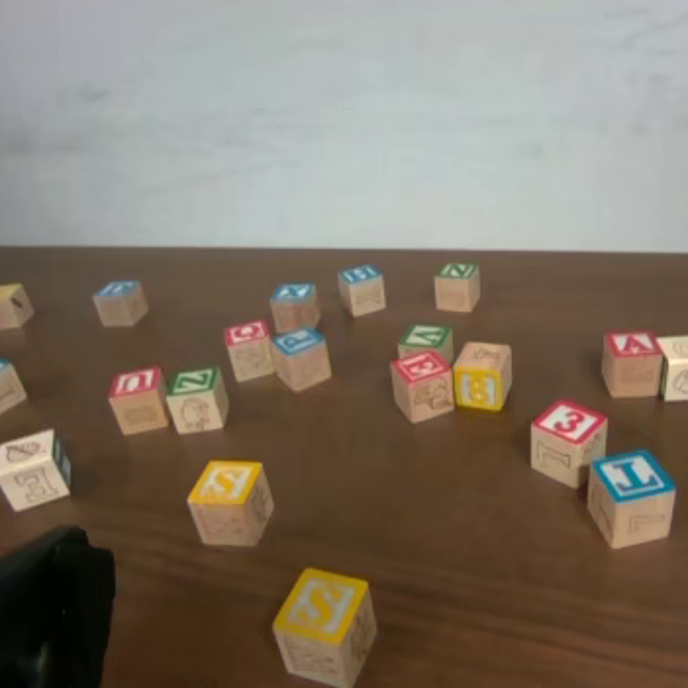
To shrink the gap between the green-faced cube @ [195, 387] and the red-and-white cube @ [569, 430], which way in the picture should the green-faced cube @ [195, 387] be slid, right or left?
(1) right
(2) left
Answer: 1
Split the photo with one vertical cut so the red-and-white cube @ [569, 430] and the green-faced cube @ [195, 387] land in different parts: is the green-faced cube @ [195, 387] in the right or left part?
(1) right
(2) left
Answer: 2
